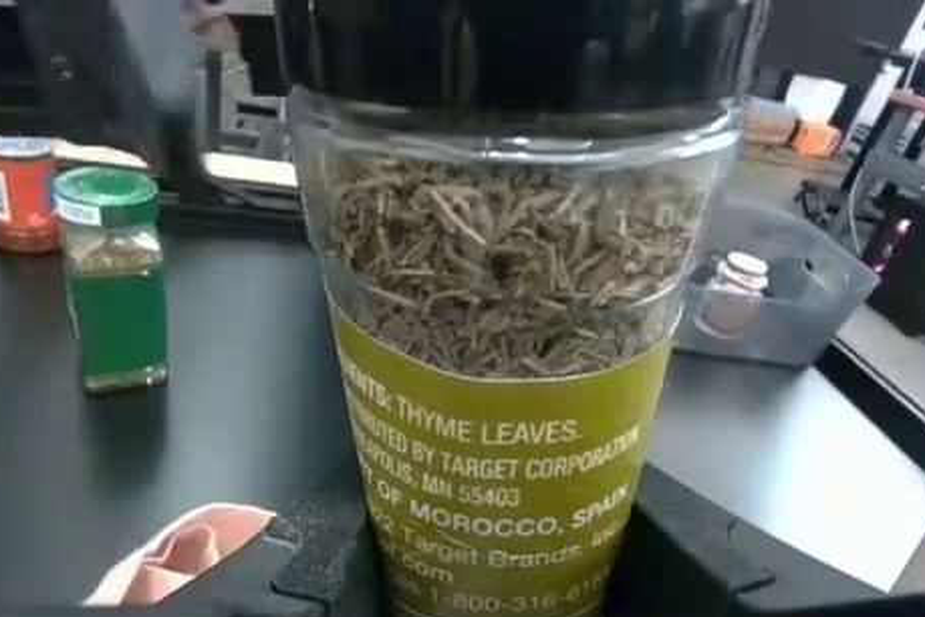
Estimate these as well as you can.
The longest visible dimension of the green-lidded jar seen at (117, 273) is 11.3 cm.
Weighing the green-lidded jar seen at (117, 273) against the red-labelled jar seen at (21, 186) for camera distance, the nearer is the green-lidded jar.
